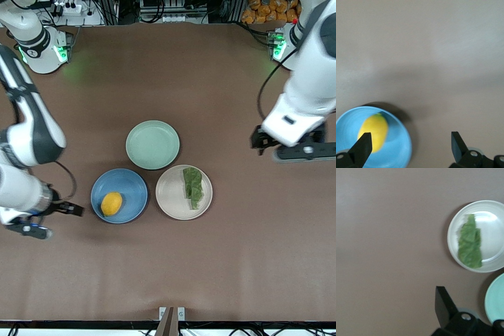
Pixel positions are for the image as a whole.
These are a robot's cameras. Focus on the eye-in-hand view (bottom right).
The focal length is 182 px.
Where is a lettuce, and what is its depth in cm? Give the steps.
Location: (470, 243)
Edge pixels: (467, 215), (470, 267)
Span in pixels = sqrt((470 - 467)^2 + (267 - 215)^2) = 52 px
Physical span ≈ 14.2 cm
Distance from the camera = focal length * physical span / span in pixels = 182 * 14.2 / 52 = 49.7 cm
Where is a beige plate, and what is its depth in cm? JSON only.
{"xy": [500, 235], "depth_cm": 49.7}
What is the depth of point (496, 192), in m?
0.496
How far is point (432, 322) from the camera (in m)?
0.539
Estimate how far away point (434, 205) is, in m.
0.510
